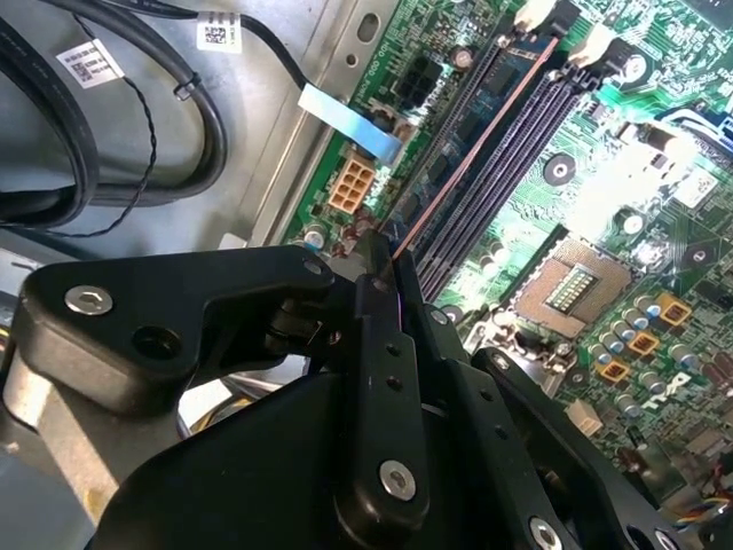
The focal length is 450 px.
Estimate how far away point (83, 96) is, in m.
0.17
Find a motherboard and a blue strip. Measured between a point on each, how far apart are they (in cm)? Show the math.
Motherboard: pixel (556, 189), depth ≈ 17.1 cm
Blue strip: pixel (318, 103), depth ≈ 14.3 cm
Gap in the image plane ≈ 9.0 cm
Depth gap = 17.1 - 14.3 = 2.8 cm
Straight-line distance = √(gap in the image plane² + depth gap²) = √(9.0² + 2.8²) = 9.4 cm
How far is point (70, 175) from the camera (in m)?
0.18
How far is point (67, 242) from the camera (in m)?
0.19
